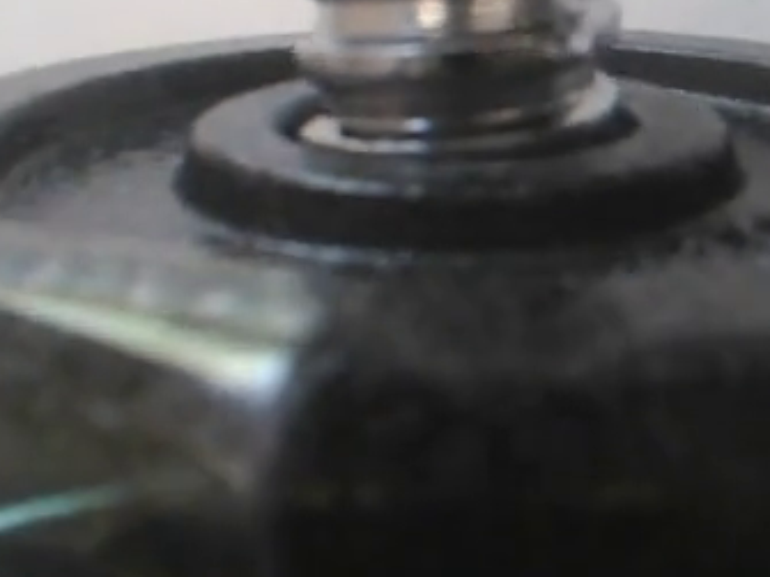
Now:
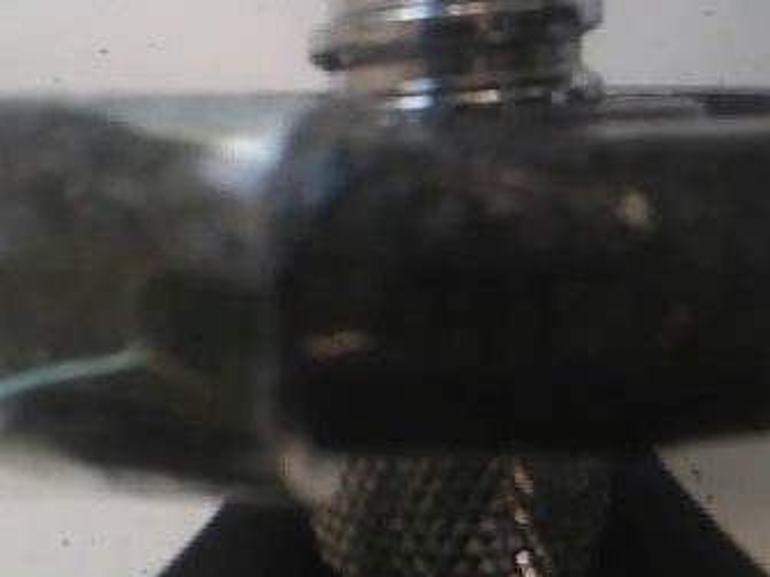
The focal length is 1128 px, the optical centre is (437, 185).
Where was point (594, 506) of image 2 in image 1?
on the gripper
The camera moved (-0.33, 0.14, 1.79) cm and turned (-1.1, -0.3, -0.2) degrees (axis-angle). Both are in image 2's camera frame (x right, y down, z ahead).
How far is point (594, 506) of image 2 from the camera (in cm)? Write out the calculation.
Same point in image 1: it moves with the camera, so can't triangulate
Estimated depth ≈ 9.0 cm
